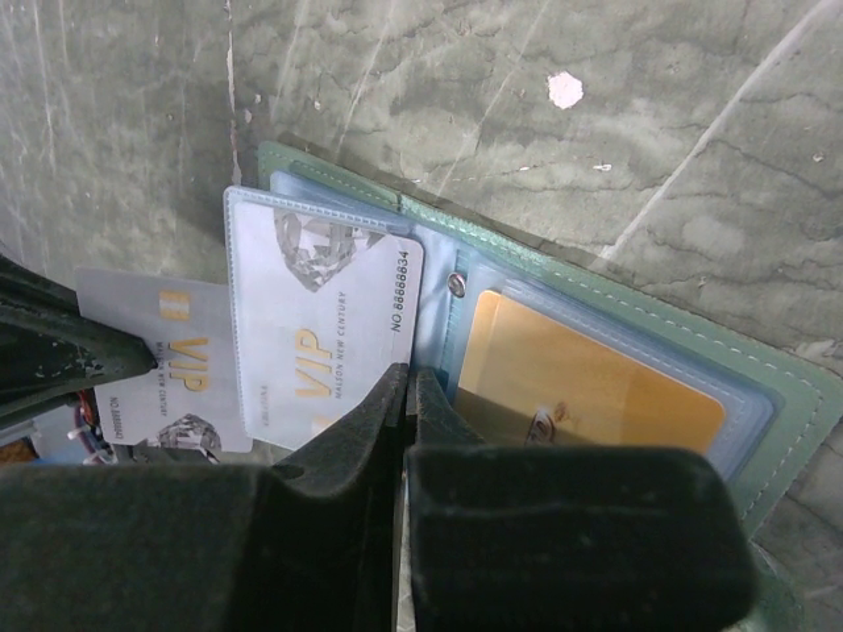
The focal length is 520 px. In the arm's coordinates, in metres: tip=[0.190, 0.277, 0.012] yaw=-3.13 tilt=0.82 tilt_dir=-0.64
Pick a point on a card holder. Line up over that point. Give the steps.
Card holder: at (783, 402)
Where the gripper would land: (429, 365)
Error right in the picture ≈ 0.083 m
Error up in the picture ≈ 0.024 m (as if seen from straight overhead; perspective puts the point's pixel below the landing spot)
Picture right, in the arm's axes = (cos(yaw), sin(yaw)) = (cos(-3.13), sin(-3.13)) = (-1.000, -0.012)
Picture up, in the arm's axes = (-sin(yaw), cos(yaw)) = (0.012, -1.000)
Move = error right * picture right + error up * picture up = 0.083 * (-1.000, -0.012) + 0.024 * (0.012, -1.000) = (-0.083, -0.025) m
New position = tip + move = (0.190, 0.277) + (-0.083, -0.025) = (0.107, 0.252) m
Distance to move = sqrt((-0.083)^2 + (-0.025)^2) = 0.087 m
Lined up before the move (within 0.02 m)? 0.087 >= 0.02, so no
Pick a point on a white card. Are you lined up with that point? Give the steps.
White card: at (179, 404)
Where the gripper would land: (429, 365)
Error right in the picture ≈ -0.081 m
Error up in the picture ≈ -0.029 m
Picture right, in the arm's axes = (cos(yaw), sin(yaw)) = (cos(-3.13), sin(-3.13)) = (-1.000, -0.012)
Picture up, in the arm's axes = (-sin(yaw), cos(yaw)) = (0.012, -1.000)
Move = error right * picture right + error up * picture up = -0.081 * (-1.000, -0.012) + (-0.029) * (0.012, -1.000) = (0.081, 0.030) m
New position = tip + move = (0.190, 0.277) + (0.081, 0.030) = (0.271, 0.307) m
Distance to move = sqrt(0.081^2 + 0.030^2) = 0.086 m
Lined up (within 0.02 m)? 0.086 >= 0.02, so no
